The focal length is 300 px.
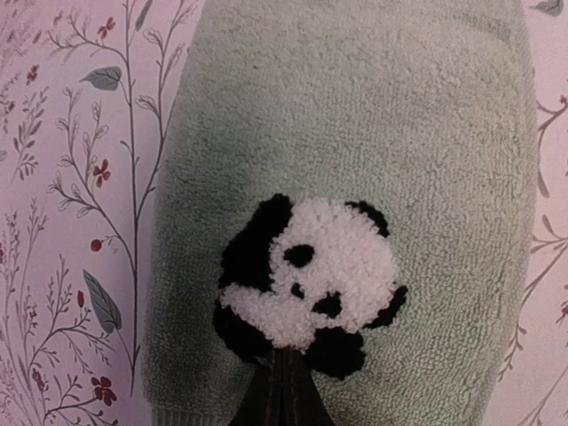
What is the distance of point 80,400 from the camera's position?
0.401 feet

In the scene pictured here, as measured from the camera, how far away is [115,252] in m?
0.116

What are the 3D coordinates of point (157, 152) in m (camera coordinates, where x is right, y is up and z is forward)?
(-0.050, 0.023, 0.113)

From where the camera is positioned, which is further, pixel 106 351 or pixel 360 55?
pixel 106 351

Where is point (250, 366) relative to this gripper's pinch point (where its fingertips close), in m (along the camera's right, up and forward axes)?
(-0.011, -0.004, 0.004)

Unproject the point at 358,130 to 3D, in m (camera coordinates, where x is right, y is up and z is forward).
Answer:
(0.025, 0.025, 0.091)

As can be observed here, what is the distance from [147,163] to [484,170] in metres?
0.124

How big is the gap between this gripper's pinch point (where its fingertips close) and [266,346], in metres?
0.008

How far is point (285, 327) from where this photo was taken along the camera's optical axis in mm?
93

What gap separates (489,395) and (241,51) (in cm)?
15.7

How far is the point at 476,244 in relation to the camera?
82 mm

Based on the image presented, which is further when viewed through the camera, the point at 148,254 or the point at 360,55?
the point at 148,254

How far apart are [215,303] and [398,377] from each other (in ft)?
0.223

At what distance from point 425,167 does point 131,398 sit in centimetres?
15.7

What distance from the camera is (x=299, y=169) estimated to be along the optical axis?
0.096 meters

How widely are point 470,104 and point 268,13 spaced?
0.265ft

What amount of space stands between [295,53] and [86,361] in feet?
0.564

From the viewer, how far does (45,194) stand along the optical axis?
132 millimetres

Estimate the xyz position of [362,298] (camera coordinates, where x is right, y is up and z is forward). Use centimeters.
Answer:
(2.5, -2.8, 8.9)

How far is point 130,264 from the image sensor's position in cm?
11.4

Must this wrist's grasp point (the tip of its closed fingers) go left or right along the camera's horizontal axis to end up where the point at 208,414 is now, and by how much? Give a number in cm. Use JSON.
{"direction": "left", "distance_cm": 3.0}

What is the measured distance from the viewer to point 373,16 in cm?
9.1

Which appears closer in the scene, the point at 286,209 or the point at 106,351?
the point at 286,209

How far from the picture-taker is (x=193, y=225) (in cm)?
10.6

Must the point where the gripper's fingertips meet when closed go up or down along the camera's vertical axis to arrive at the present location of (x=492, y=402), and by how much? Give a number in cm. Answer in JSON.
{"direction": "down", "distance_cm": 2.0}
